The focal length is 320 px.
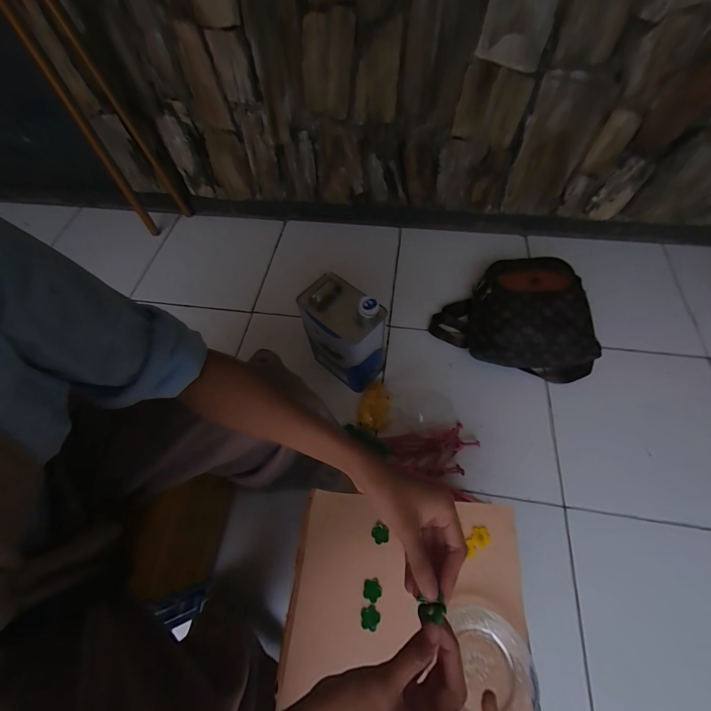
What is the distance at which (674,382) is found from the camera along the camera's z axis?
29.53 inches

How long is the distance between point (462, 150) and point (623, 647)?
42.40 inches

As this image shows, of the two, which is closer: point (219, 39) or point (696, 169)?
point (219, 39)

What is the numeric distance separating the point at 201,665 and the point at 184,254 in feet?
3.83

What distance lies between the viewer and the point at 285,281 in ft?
3.80

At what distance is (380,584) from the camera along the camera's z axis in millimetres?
400

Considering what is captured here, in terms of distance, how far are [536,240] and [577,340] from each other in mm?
441

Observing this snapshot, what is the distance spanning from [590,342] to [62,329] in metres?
0.81

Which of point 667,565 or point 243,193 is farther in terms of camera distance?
point 243,193

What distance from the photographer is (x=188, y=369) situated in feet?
0.97

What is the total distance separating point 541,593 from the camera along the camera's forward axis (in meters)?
0.59

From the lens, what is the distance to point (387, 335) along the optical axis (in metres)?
0.85

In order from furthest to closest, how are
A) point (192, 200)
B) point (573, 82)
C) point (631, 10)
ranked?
point (192, 200)
point (573, 82)
point (631, 10)

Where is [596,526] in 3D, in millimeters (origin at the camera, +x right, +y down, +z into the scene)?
(473, 335, 621)

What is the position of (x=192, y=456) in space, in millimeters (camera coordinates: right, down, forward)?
(-194, 120, 378)

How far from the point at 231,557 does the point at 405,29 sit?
104.8 cm

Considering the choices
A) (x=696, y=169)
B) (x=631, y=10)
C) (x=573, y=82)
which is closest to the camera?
(x=631, y=10)

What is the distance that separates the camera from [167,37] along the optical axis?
2.318ft

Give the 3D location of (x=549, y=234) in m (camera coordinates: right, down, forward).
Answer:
(0.577, -0.360, 0.941)

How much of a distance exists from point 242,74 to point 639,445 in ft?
4.05

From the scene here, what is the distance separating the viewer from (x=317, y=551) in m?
0.42

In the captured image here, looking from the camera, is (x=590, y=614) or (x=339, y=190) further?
(x=339, y=190)

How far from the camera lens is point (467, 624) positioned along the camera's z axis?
37.4cm
